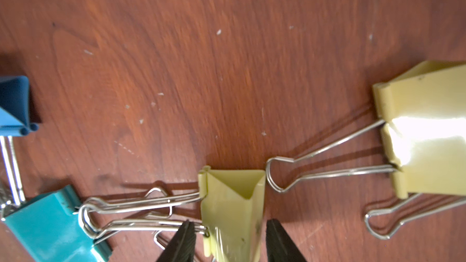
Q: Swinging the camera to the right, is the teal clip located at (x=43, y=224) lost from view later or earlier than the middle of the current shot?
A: earlier
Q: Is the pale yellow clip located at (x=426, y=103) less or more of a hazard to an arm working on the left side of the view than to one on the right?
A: less
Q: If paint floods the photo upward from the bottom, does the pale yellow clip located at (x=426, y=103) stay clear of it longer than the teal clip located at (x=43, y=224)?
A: yes
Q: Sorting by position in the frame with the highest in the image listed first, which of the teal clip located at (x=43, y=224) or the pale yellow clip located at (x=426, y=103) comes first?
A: the pale yellow clip
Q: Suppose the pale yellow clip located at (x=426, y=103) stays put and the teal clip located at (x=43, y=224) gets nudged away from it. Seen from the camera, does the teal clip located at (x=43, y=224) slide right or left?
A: left
